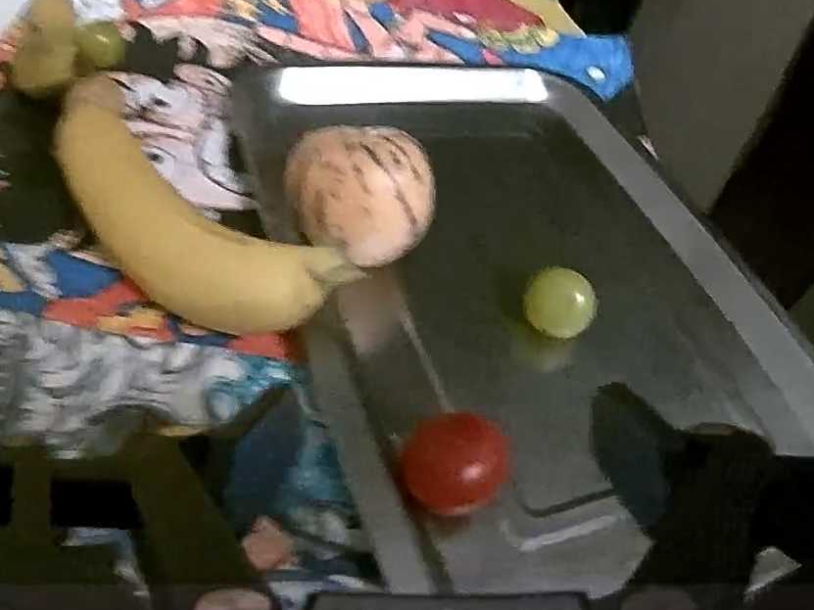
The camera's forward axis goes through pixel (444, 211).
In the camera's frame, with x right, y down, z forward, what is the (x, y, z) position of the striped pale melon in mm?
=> -29, -9, 244
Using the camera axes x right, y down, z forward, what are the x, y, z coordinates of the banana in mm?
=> -80, 7, 214
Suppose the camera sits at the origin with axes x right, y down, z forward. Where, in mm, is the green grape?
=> 42, 29, 264
